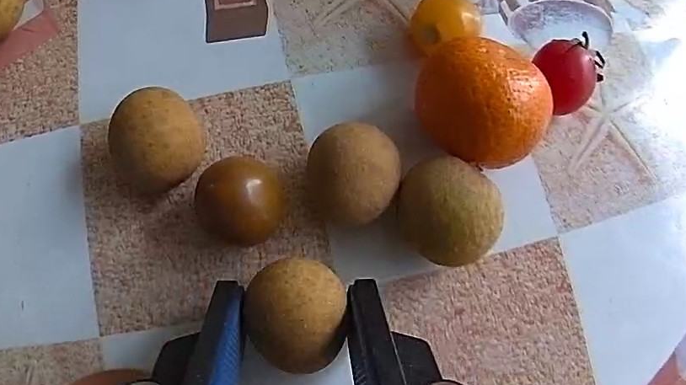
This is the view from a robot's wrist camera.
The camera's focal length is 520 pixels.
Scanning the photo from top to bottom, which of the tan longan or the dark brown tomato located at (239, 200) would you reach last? the tan longan
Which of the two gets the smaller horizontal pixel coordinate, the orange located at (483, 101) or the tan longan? the tan longan
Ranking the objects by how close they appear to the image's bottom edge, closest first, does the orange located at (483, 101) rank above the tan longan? no
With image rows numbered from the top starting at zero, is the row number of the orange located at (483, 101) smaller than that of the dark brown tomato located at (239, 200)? yes
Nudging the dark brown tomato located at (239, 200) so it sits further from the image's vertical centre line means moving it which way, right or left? left
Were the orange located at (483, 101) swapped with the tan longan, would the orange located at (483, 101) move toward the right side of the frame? no
